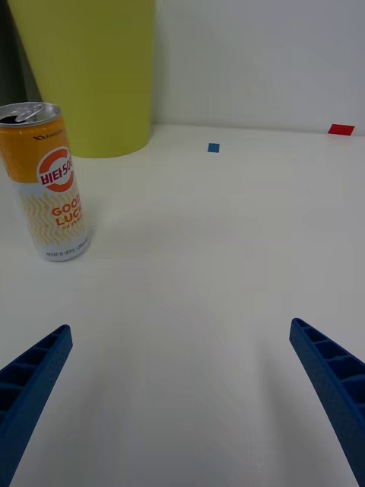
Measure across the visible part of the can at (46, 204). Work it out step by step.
Real size ≈ 13.6 cm
Opposite edges: (24, 104), (59, 261)
Size in the image = √((59 - 24)² + (261 - 104)²) = 161 px
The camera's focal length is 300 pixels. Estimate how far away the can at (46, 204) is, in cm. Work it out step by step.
Distance from the camera = focal length · real size / size in the image = 300 · 13.6 / 161 = 25.3 cm
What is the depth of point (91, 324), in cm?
23.5
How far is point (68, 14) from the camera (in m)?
0.336
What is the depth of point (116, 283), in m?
0.269
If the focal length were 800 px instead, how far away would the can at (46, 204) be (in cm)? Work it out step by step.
Distance from the camera = focal length · real size / size in the image = 800 · 13.6 / 161 = 67.6 cm
